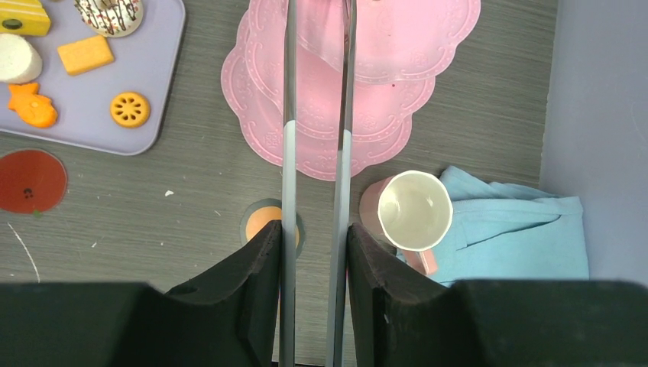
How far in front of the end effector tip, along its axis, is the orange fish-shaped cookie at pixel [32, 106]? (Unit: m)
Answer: 0.234
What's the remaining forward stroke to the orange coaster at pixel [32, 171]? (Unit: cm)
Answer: 18.5
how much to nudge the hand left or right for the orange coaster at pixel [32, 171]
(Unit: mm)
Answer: left 341
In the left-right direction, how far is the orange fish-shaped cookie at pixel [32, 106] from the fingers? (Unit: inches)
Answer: left 13.0
